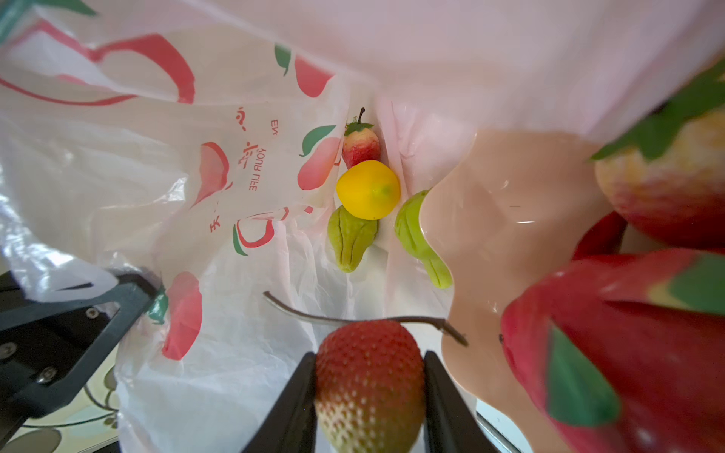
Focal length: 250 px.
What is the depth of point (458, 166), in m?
0.160
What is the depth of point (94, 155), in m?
0.120
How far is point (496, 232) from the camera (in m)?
0.171
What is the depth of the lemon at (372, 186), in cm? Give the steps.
Actual size: about 6.6 cm
Edges: (348, 211), (390, 169)
Apparent size = sqrt((390 - 348)^2 + (211 - 169)^2) = 59 px
Distance from the camera = focal length * actual size / apparent size = 250 * 6.6 / 59 = 28.0 cm
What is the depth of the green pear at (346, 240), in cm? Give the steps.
Actual size: about 5.5 cm
Edges: (328, 233), (366, 248)
Apparent size = sqrt((366 - 328)^2 + (248 - 233)^2) = 41 px
Distance from the camera = focal length * actual size / apparent size = 250 * 5.5 / 41 = 33.5 cm
